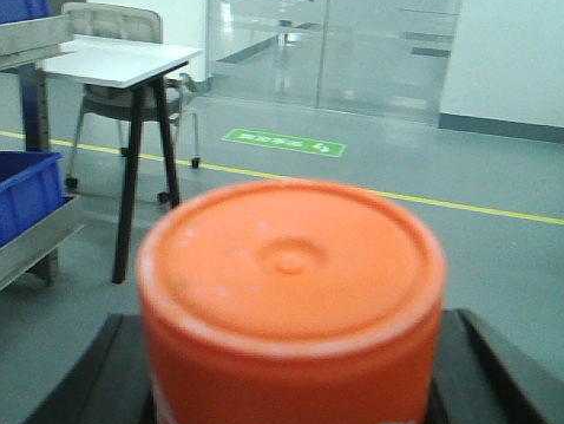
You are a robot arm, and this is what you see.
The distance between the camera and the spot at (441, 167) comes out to 339 centimetres.
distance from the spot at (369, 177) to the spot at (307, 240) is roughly 311 centimetres
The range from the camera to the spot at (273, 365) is 7 centimetres.
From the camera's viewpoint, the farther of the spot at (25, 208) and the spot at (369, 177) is the spot at (369, 177).
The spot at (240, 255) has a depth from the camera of 8 centimetres.
